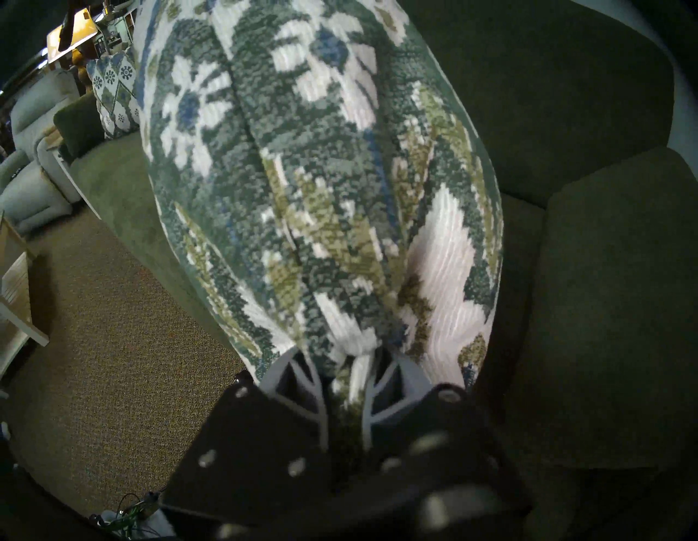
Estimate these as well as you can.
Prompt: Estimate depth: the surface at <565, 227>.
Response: ~33.9 cm

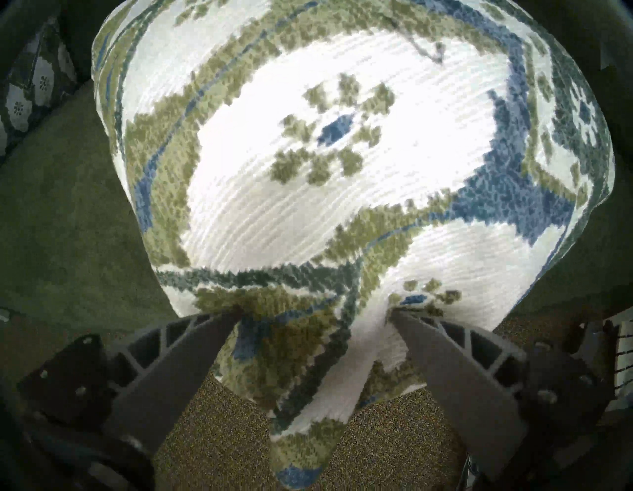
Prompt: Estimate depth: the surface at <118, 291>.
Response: ~25.3 cm

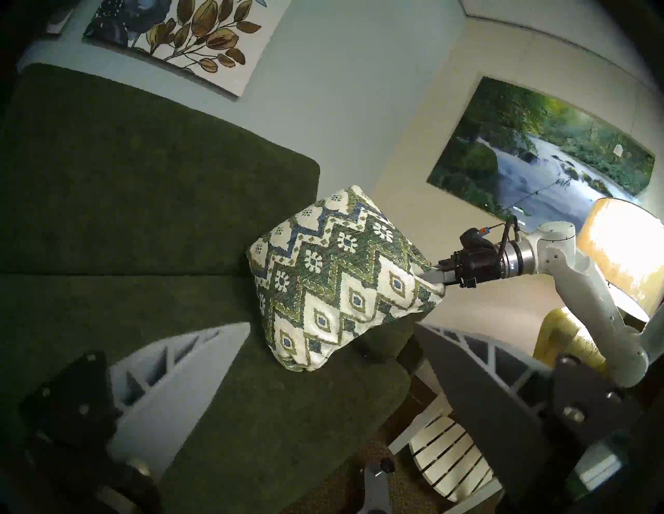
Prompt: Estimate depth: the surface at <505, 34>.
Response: ~127.7 cm

